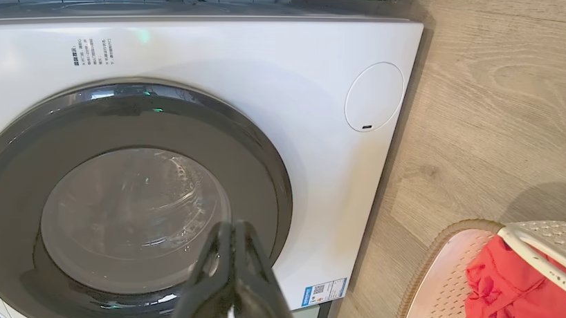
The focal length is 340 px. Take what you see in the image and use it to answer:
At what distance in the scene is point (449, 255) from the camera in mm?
420

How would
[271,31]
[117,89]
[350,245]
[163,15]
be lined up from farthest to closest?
[350,245] > [271,31] > [163,15] > [117,89]

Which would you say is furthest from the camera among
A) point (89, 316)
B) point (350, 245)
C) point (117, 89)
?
point (350, 245)

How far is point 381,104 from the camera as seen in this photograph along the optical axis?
1.966 feet

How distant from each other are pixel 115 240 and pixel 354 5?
0.544 metres

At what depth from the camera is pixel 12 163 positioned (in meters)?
0.384

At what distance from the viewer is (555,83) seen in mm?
436

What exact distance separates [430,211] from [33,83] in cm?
62.8

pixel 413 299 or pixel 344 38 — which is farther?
pixel 344 38

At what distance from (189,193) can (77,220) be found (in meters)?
0.183

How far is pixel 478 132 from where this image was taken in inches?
20.85

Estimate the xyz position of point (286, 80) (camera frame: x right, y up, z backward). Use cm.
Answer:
(0.3, 11.4, -50.7)

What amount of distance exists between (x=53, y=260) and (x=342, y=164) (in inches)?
20.30

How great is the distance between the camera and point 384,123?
620 mm

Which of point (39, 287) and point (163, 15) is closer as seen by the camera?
point (163, 15)

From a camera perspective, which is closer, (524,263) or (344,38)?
(524,263)

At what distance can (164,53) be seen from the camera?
0.422 m

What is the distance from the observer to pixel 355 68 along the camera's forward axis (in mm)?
548

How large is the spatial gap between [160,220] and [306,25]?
38.2 centimetres

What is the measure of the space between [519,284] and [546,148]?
0.168 meters

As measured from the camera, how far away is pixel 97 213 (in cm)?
50.1

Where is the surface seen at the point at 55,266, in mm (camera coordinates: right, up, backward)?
(-369, -176, -496)

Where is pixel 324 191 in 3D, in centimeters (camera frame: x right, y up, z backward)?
(7.4, -6.0, -63.8)
